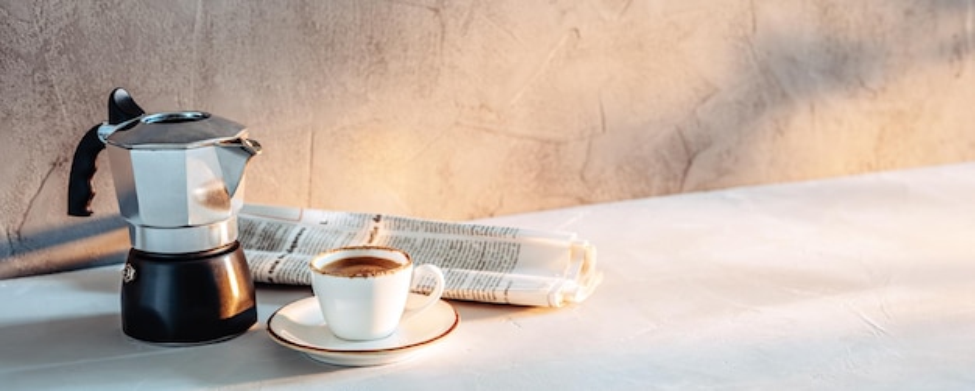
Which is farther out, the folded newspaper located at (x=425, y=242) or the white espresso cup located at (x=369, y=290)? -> The folded newspaper sits farther back.
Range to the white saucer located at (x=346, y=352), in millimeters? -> Around 1154 mm.
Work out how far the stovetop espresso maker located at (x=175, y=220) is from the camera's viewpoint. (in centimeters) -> I'd estimate 119.2 cm.
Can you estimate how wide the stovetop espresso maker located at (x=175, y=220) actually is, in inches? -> I'd say 4.4 in.
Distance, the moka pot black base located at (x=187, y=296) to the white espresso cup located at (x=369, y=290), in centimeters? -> My estimate is 12.5 cm.
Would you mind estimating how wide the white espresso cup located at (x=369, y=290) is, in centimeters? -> About 5.8 cm.
